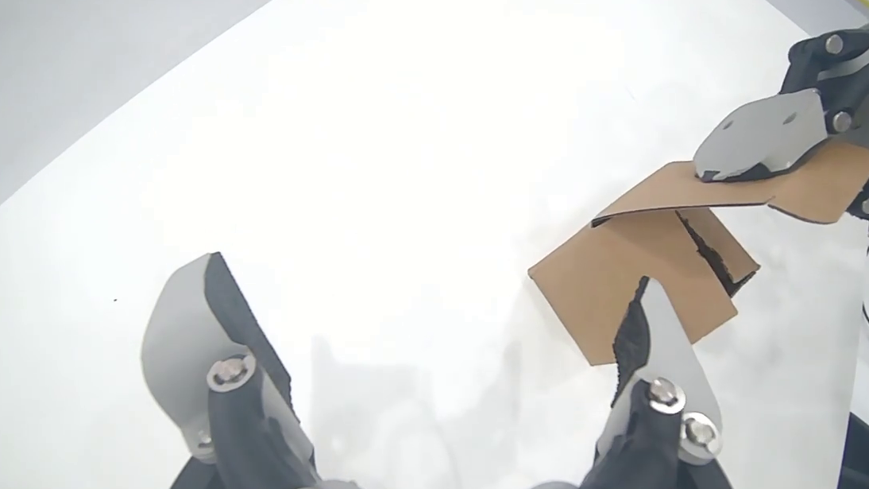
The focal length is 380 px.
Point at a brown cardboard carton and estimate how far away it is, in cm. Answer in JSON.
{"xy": [660, 230], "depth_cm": 21.4}
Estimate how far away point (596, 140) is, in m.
0.33
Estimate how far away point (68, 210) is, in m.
0.21
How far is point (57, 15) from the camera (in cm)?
98.4
